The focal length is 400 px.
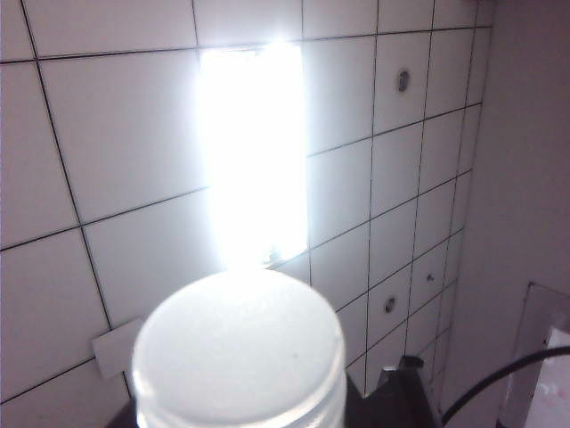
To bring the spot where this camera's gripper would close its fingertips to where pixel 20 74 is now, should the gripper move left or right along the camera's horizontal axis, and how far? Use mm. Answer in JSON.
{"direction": "left", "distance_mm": 870}

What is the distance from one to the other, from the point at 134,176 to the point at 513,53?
2.819 m

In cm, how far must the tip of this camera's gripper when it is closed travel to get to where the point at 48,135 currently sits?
160.0

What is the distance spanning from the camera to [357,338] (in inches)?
123.70

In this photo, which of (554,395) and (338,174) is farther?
(554,395)

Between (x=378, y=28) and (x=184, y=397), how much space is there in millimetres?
2562

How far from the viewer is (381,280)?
3.097 metres

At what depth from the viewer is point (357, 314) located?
10.005ft

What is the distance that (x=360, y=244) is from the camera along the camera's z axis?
2826 millimetres

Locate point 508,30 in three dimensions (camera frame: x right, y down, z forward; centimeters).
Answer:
(160.0, -132.9, 297.1)

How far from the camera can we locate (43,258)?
1.527 m

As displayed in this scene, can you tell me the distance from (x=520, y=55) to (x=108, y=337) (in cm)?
320.2

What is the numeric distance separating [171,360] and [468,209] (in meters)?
3.820

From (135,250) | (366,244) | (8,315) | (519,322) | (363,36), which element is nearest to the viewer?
(8,315)

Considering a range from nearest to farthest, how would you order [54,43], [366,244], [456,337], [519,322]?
[54,43], [366,244], [519,322], [456,337]

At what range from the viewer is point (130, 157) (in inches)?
64.15

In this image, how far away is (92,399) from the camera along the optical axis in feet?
5.971

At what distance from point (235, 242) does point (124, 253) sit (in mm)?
561

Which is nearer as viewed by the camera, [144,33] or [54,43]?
[54,43]

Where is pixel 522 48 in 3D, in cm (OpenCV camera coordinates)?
(167.0, -118.0, 292.4)

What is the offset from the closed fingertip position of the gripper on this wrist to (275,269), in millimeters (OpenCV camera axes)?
(-76, 295, 2260)

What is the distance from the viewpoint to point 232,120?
1.888 m

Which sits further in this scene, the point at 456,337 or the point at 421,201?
the point at 456,337

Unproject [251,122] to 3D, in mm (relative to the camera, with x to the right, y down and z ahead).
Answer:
(-186, -435, 1955)

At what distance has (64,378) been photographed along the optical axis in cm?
171.3

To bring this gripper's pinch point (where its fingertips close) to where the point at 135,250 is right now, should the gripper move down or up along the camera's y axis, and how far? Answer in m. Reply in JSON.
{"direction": "down", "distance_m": 0.124}

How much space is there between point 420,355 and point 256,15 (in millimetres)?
3342
